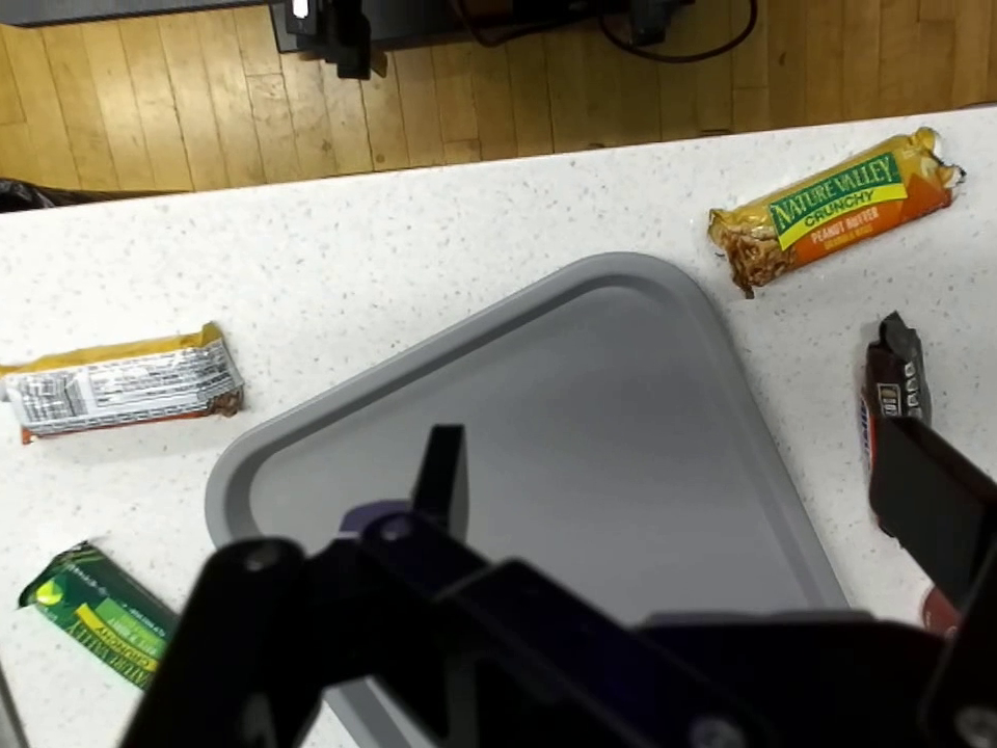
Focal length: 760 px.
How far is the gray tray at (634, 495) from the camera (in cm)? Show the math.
Physical span ≈ 30.3 cm
Edge pixels: (214, 468), (766, 427)
Span in pixels = √((766 − 214)² + (468 − 427)²) = 554 px
Distance from the camera = focal length × physical span / span in pixels = 760 × 30.3 / 554 = 41.6 cm
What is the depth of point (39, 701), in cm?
47.2
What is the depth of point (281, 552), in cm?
10.6
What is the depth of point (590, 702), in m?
0.074
